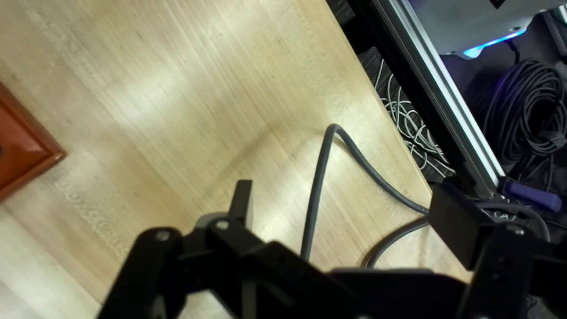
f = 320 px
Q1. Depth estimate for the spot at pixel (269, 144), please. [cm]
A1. ~25.0cm

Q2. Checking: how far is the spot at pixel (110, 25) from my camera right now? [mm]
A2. ~208mm

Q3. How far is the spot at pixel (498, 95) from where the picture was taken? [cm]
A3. ~44.8cm

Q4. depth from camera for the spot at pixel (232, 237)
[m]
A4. ~0.106m

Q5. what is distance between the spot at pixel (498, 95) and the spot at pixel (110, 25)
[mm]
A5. ~473mm

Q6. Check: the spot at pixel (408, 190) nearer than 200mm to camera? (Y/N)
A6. N

